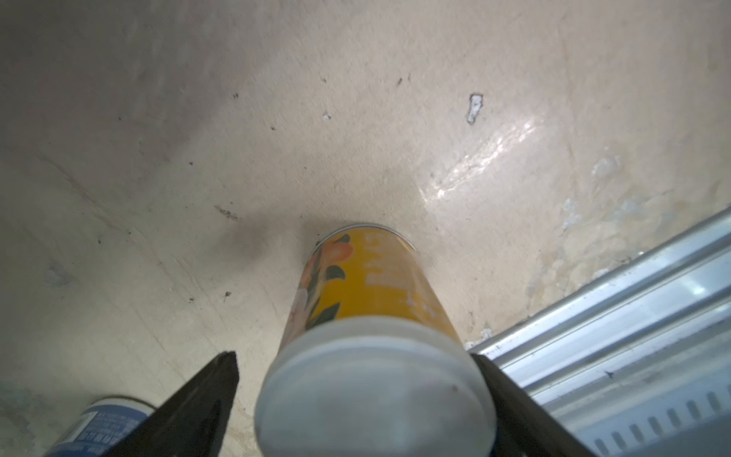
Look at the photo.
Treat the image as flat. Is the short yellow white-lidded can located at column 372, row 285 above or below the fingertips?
In the image, the short yellow white-lidded can located at column 372, row 285 is above the fingertips.

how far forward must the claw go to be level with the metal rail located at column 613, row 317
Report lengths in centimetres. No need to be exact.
The metal rail located at column 613, row 317: 4 centimetres.

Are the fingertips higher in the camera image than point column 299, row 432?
Yes.

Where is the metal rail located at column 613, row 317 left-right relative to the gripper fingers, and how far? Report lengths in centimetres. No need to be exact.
14 centimetres to the right to line up with the metal rail located at column 613, row 317.

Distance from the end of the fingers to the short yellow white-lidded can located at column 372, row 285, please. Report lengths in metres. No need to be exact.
Roughly 0.04 metres.

